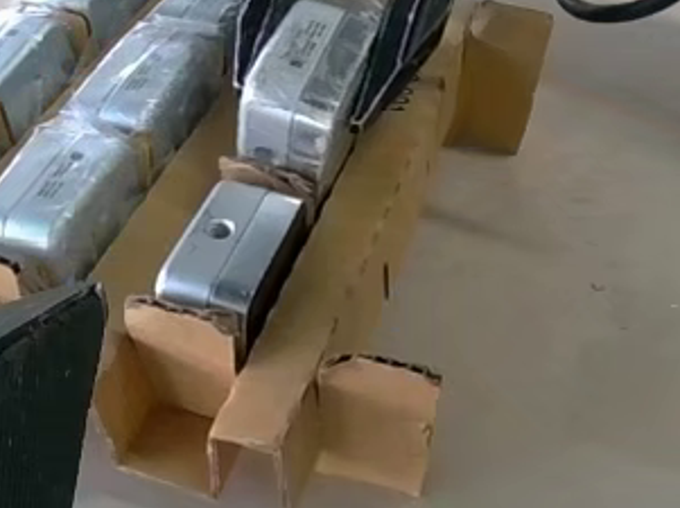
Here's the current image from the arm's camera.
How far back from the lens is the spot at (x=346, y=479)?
20.0 centimeters
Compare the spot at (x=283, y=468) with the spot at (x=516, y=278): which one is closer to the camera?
The spot at (x=283, y=468)
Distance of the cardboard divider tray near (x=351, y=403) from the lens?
18.6 centimeters
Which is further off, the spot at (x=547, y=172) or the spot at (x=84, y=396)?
The spot at (x=547, y=172)
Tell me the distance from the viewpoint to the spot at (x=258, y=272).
19.2 centimeters
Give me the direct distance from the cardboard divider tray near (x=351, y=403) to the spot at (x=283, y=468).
1.9 centimeters
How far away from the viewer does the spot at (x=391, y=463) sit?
19.7 centimeters
